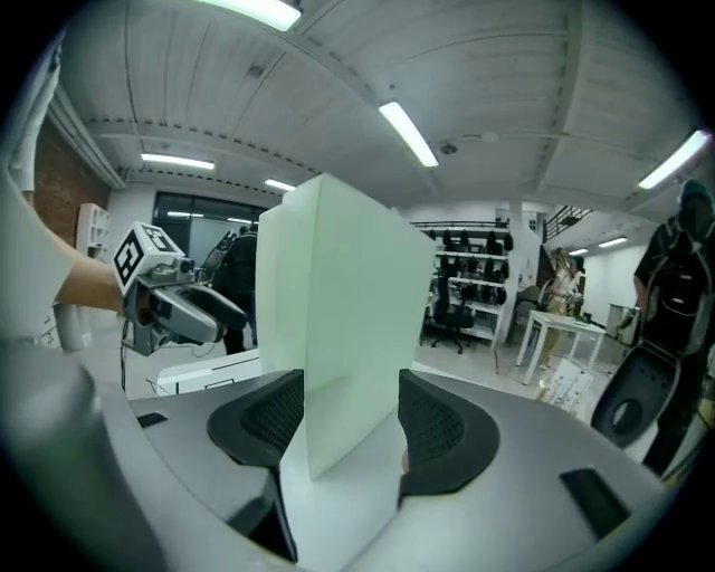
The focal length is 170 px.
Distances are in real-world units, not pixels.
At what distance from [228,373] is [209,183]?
487.2 cm

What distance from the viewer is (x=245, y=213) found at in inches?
156.99

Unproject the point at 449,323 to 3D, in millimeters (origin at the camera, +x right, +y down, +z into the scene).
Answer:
(1405, 514, 2267)

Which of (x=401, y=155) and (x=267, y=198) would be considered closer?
(x=401, y=155)

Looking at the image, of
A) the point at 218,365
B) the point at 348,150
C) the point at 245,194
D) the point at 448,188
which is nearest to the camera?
the point at 218,365

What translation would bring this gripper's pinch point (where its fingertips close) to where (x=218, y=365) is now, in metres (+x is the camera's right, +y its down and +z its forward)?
(-0.352, 0.153, 0.249)

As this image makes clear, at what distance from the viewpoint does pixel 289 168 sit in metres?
2.608

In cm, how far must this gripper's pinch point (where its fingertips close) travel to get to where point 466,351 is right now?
272.3

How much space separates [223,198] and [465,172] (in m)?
5.435

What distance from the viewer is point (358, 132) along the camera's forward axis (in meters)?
1.802

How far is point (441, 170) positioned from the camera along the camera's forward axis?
2.414 metres

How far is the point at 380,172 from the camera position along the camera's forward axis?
9.297 ft

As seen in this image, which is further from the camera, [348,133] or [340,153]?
[340,153]

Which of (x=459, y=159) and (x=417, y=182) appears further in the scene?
(x=417, y=182)

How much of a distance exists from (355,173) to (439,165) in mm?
1558

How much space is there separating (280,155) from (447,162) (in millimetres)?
2785

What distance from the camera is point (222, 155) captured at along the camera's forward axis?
2077 mm

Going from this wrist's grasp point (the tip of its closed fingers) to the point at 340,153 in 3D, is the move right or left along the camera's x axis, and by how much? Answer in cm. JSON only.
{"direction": "left", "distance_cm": 21.6}

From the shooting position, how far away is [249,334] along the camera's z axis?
6.833ft

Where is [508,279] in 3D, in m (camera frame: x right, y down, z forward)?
(2.493, -0.139, 2.164)

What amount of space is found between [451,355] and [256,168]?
4.671m

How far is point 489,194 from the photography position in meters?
2.536

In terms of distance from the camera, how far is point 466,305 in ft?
7.966

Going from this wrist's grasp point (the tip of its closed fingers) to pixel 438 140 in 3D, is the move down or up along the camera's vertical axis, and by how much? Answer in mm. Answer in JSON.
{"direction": "up", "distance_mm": 2058}

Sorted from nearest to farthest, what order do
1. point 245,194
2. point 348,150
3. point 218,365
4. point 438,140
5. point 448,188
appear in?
1. point 218,365
2. point 438,140
3. point 348,150
4. point 448,188
5. point 245,194

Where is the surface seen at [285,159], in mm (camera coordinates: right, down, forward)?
(-1219, -2305, 2465)

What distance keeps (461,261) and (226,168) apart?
15.720ft
